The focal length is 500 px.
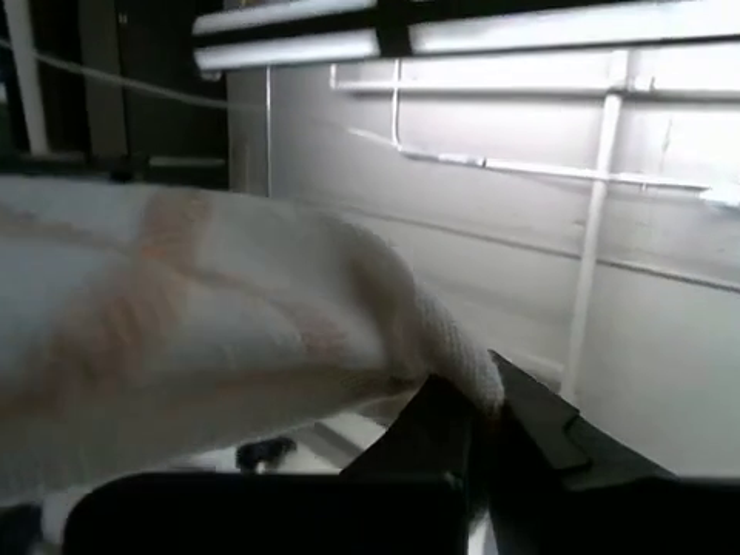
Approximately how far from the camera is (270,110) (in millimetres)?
2435

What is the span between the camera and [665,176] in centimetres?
139.6

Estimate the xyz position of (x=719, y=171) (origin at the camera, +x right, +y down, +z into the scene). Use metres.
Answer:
(0.978, -0.297, 1.306)

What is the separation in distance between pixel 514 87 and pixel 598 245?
0.604 meters

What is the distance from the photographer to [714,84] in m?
1.251

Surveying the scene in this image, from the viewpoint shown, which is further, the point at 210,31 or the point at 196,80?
the point at 196,80

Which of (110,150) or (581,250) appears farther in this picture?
(110,150)

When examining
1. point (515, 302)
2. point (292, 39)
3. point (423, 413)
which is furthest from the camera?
point (515, 302)

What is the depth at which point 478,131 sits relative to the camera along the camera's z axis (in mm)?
1768

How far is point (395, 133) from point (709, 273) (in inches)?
48.61

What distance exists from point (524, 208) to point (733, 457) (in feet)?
3.361

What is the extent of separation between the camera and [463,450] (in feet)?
0.200

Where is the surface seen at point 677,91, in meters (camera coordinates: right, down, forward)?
(0.865, -0.524, 1.323)

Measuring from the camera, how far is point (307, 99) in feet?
7.452

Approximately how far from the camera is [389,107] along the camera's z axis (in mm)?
2000

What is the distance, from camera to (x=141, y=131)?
7.485 ft

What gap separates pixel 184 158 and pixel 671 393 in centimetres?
227.3

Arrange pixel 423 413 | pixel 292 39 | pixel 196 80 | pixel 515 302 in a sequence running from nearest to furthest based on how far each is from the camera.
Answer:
pixel 423 413, pixel 292 39, pixel 515 302, pixel 196 80

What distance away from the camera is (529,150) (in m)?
1.660

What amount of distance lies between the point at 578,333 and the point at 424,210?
0.760 metres

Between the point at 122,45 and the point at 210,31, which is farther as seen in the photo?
the point at 122,45

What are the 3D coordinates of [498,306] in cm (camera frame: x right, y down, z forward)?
(49.3, 10.9, 186.8)

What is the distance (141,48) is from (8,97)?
0.523m
